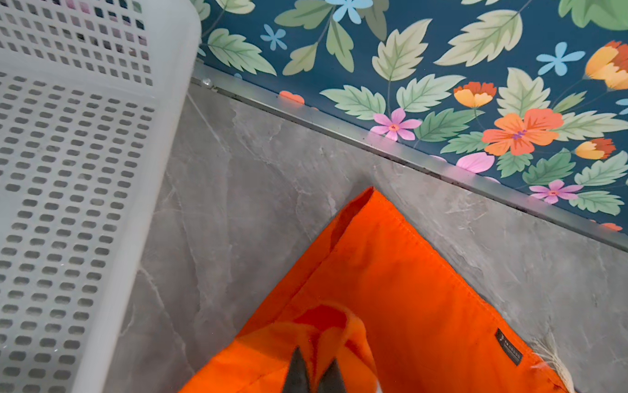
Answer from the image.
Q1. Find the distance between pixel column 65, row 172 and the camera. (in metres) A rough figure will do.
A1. 0.27 m.

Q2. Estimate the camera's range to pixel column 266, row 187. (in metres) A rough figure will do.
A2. 0.33 m.

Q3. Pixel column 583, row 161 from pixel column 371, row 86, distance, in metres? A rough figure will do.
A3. 0.27 m.

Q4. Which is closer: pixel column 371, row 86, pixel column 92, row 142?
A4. Pixel column 92, row 142.

